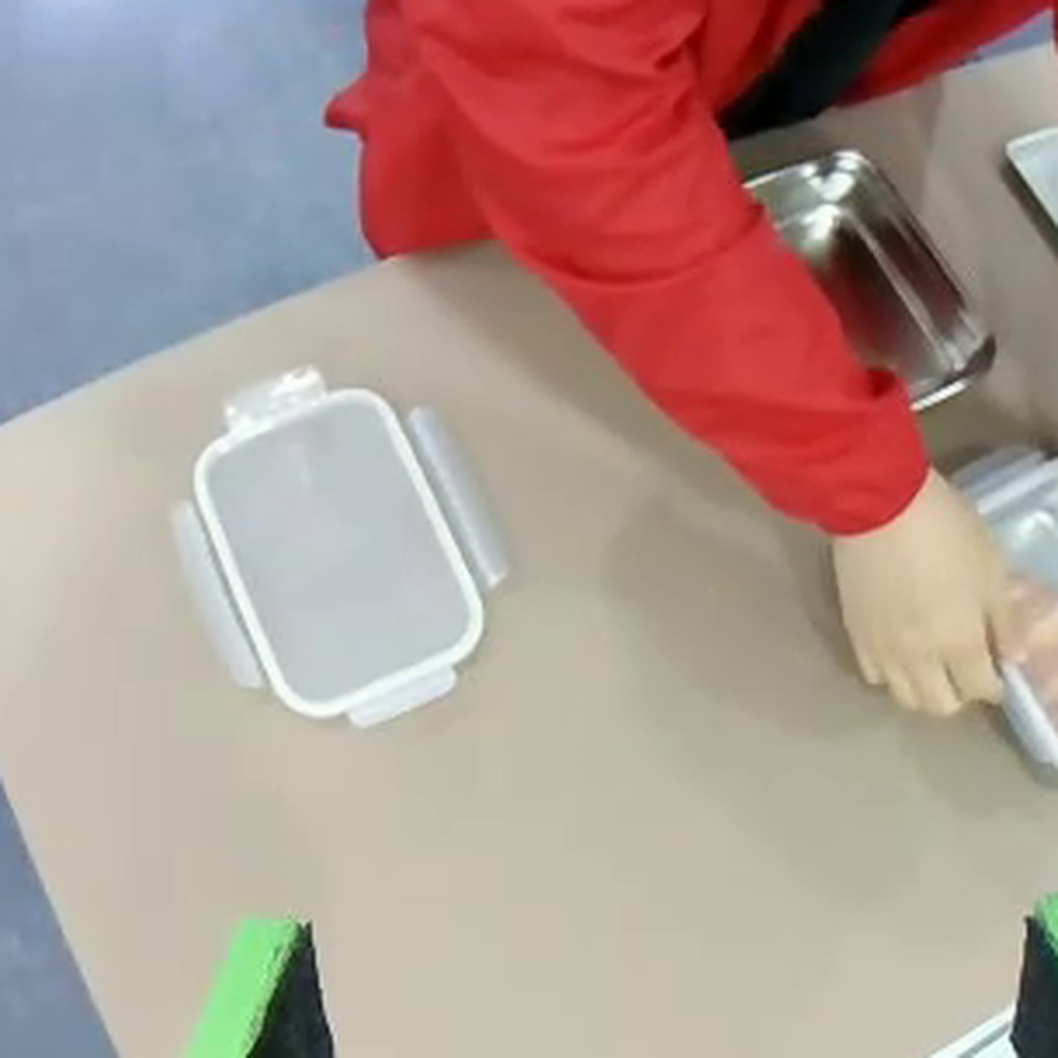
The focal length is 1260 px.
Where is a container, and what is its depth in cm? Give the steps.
Pixel: (338, 535)
Edge pixels: (273, 693), (400, 419)
Size in pixels = √((400 - 273)² + (693 - 419)²) = 302 px
Actual size ≈ 18.3 cm
Distance from the camera = focal length · actual size / size in pixels = 1260 · 18.3 / 302 = 76.4 cm
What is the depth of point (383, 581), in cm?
72.2
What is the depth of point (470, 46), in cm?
51.6
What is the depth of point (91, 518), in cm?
70.8
